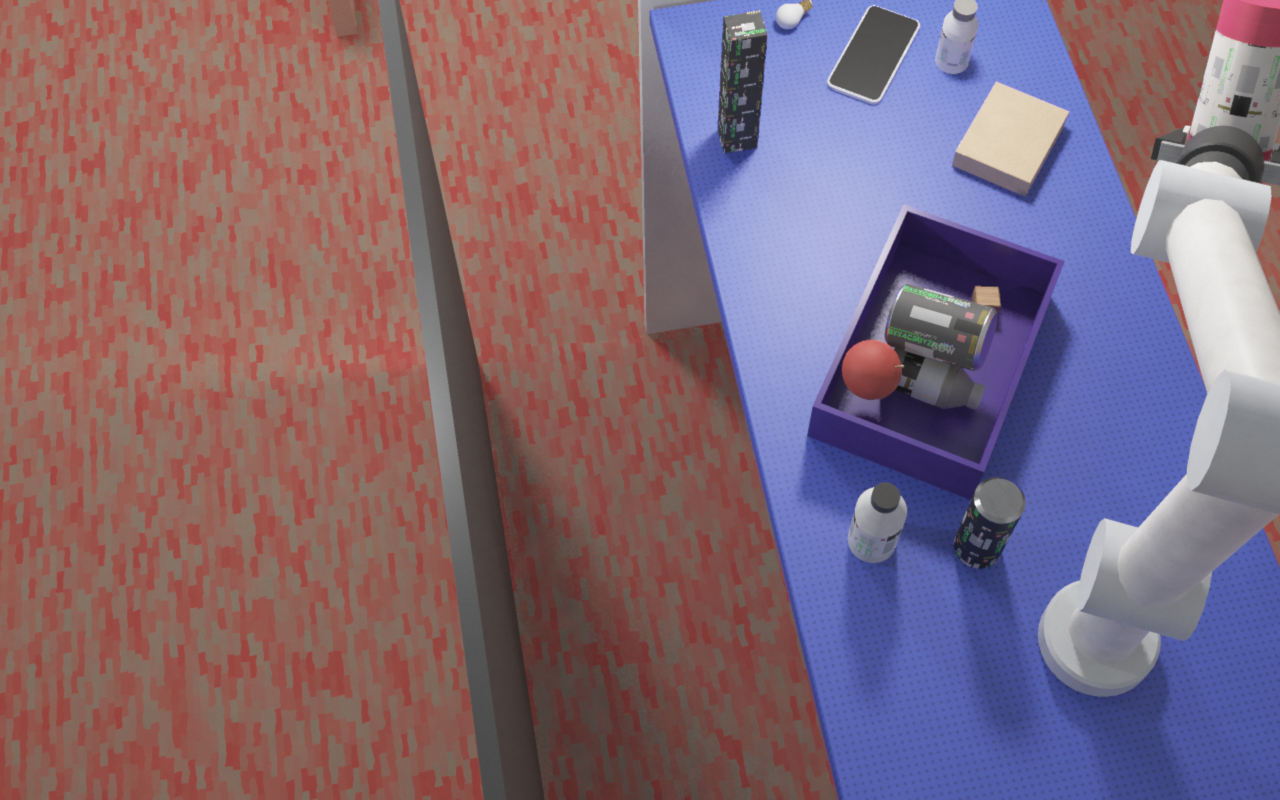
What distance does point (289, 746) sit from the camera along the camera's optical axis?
8.116 feet

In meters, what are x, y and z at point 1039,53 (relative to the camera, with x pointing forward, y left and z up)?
(2.005, -0.534, 0.463)

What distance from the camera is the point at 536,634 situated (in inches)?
100.77

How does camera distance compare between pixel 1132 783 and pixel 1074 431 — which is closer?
pixel 1132 783

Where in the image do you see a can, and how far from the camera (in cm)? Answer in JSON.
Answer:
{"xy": [989, 522], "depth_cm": 155.0}

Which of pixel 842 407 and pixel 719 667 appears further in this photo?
pixel 719 667

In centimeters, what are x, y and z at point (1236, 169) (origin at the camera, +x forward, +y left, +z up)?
(147.9, -58.8, 22.7)

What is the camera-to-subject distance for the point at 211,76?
3.147 meters

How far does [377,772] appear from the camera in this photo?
2452 mm

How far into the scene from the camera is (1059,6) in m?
3.208

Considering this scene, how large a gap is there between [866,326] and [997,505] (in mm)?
337

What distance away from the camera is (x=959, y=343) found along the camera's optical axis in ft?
5.440

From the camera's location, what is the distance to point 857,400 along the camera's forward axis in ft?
5.766

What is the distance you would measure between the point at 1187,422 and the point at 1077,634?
335mm

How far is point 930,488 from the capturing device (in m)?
1.706

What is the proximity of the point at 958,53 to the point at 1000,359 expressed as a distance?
0.440m

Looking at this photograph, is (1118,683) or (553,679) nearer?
(1118,683)

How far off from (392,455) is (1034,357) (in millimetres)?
1323
